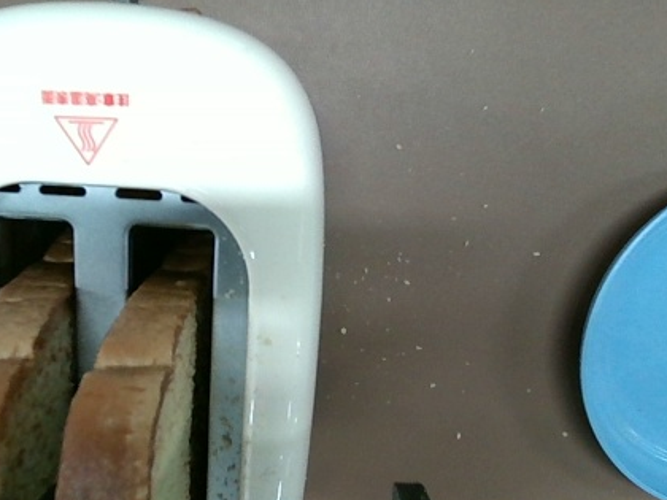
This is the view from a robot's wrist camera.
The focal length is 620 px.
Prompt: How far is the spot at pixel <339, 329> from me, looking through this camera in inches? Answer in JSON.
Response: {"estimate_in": 13.8}

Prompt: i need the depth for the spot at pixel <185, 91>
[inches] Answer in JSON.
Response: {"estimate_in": 6.5}

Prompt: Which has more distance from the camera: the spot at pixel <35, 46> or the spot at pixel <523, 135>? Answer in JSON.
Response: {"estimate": "spot at pixel <523, 135>"}

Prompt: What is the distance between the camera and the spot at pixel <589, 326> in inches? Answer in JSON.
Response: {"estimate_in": 13.4}

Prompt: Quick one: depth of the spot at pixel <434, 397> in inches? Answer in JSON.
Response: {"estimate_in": 14.3}

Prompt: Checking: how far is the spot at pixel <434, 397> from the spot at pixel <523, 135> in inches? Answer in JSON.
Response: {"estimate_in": 6.1}

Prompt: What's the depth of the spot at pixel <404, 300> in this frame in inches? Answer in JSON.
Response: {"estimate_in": 13.8}

